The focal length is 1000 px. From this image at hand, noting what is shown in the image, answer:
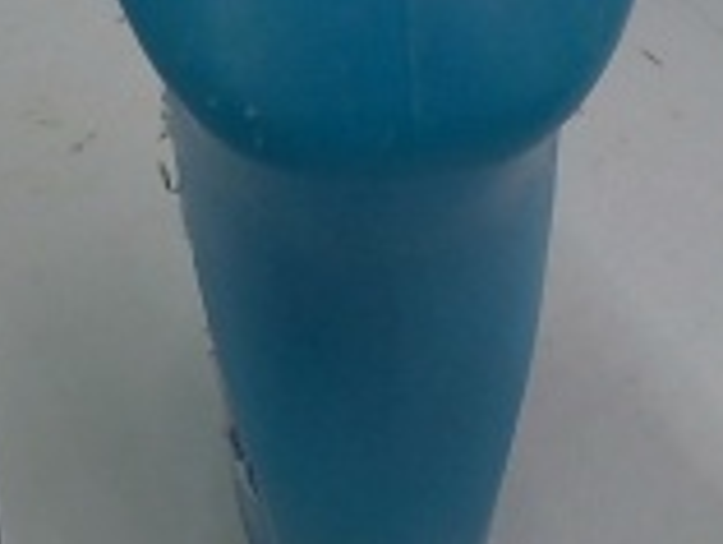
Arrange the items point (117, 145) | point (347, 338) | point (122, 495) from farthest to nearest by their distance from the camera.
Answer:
point (117, 145) → point (122, 495) → point (347, 338)

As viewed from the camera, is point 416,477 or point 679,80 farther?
point 679,80

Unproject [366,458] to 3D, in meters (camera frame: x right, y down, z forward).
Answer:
(0.001, 0.024, 0.128)

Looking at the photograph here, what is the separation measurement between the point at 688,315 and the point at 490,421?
125 mm

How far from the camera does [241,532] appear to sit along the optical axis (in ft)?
0.683

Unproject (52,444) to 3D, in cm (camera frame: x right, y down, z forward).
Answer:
(-6.9, 3.9, 22.1)

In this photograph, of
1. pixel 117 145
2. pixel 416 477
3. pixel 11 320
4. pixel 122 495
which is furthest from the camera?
pixel 117 145

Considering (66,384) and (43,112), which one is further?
(43,112)

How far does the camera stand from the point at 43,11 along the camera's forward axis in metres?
0.307

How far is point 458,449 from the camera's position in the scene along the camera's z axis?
0.131 m

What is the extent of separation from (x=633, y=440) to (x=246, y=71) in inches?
6.50

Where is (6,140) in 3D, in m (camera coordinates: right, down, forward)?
(-0.097, -0.036, 0.276)

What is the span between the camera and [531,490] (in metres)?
0.213

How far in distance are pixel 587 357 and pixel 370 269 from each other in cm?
14.5

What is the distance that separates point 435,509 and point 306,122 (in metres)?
0.080

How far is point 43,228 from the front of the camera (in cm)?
25.7

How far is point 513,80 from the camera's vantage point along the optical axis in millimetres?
81

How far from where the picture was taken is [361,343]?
0.356ft

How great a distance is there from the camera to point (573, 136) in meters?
0.273

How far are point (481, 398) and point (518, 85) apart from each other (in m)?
0.053

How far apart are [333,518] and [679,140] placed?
0.173 m

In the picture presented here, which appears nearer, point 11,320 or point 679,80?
point 11,320

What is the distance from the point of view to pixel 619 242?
25.2 cm
